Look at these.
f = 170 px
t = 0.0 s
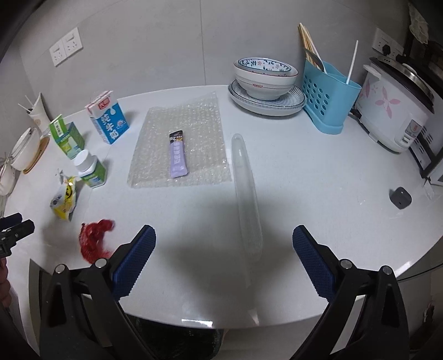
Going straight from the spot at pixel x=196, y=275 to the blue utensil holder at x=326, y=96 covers 39.8 centimeters.
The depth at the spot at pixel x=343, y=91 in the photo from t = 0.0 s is 24.0 centimeters.
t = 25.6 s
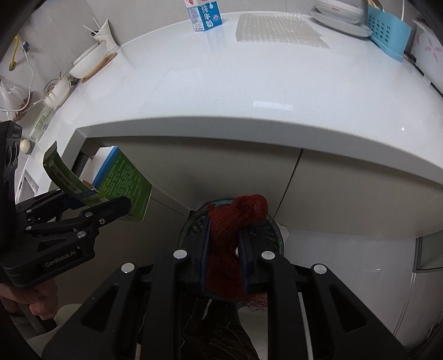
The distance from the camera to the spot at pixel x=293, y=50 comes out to 19.4 centimeters.
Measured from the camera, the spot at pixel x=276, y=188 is 34.2 centimeters away.
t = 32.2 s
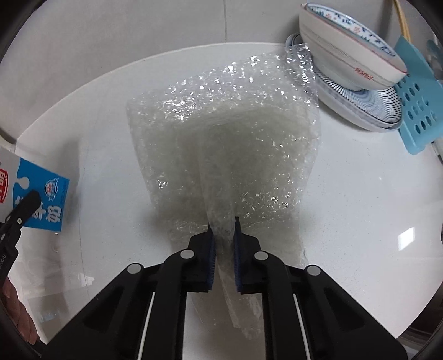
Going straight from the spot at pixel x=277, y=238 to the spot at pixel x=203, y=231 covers 6.1 centimeters.
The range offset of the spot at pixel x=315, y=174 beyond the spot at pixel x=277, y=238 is 2.2 centimeters.
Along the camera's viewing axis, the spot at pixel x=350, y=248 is 13.4 centimeters out.
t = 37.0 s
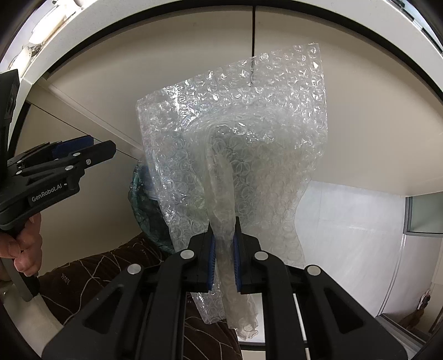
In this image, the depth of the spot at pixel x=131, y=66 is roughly 15.6 centimeters.
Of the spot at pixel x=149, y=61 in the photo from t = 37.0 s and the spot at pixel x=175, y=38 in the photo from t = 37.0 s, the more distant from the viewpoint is the spot at pixel x=149, y=61 in the photo from t = 37.0 s.
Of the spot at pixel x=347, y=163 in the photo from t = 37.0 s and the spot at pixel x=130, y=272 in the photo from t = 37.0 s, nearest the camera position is the spot at pixel x=130, y=272 in the photo from t = 37.0 s.
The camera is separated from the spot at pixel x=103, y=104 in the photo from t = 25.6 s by 23.8 centimeters.
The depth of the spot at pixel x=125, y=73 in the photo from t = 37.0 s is 16.9 centimeters.
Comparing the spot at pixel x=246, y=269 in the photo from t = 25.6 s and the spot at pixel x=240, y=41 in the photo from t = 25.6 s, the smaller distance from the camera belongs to the spot at pixel x=246, y=269 in the photo from t = 25.6 s.
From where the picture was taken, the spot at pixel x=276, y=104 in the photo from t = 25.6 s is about 15.2 centimeters away.
